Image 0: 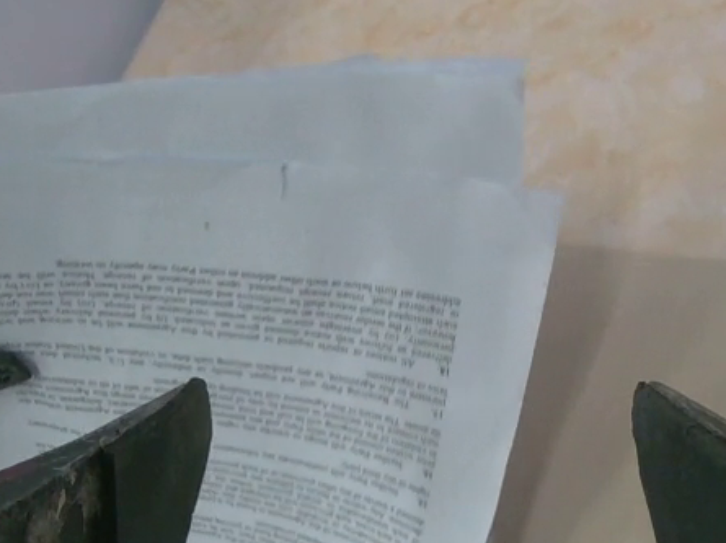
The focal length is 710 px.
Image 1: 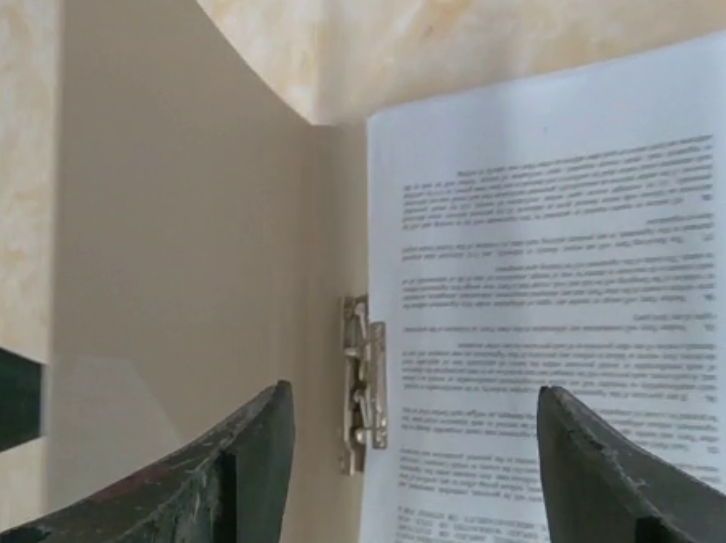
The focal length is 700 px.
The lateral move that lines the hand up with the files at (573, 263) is 3 in to the right.
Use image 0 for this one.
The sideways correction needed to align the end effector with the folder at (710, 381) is 4 in to the right.
